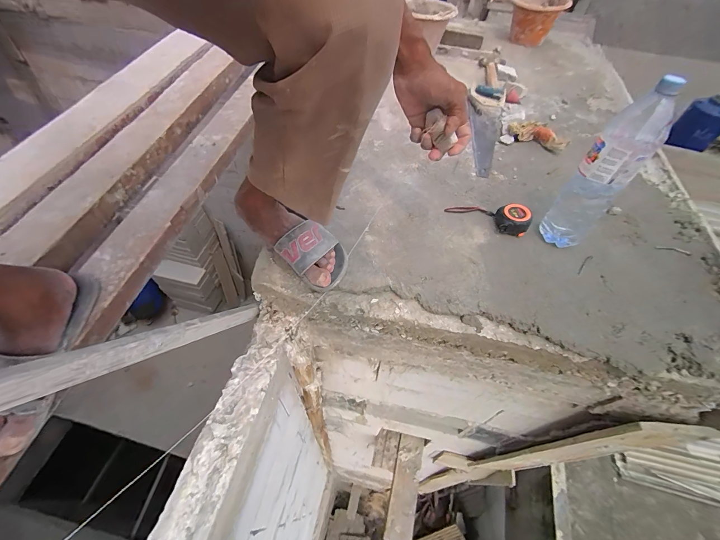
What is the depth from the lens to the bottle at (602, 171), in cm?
60.3
